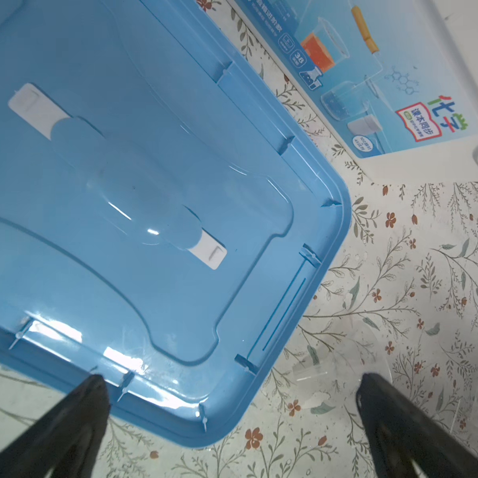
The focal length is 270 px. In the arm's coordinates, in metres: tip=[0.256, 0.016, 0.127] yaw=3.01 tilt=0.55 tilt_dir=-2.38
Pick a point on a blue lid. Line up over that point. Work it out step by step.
Blue lid: at (114, 206)
Where the gripper would land: (178, 301)
Gap right in the picture ≈ -0.042 m
Gap up in the picture ≈ 0.067 m
Picture right, in the arm's axes = (cos(yaw), sin(yaw)) = (cos(3.01), sin(3.01)) = (-0.991, 0.131)
Picture up, in the arm's axes = (-sin(yaw), cos(yaw)) = (-0.131, -0.991)
Move = gap right * picture right + gap up * picture up = -0.042 * (-0.991, 0.131) + 0.067 * (-0.131, -0.991) = (0.033, -0.072) m
Target = tip + move = (0.256, 0.016) + (0.033, -0.072) = (0.289, -0.056) m
Distance to move = sqrt(0.033^2 + (-0.072)^2) = 0.079 m
Lined up to begin with (within 0.02 m)? 0.079 >= 0.02, so no
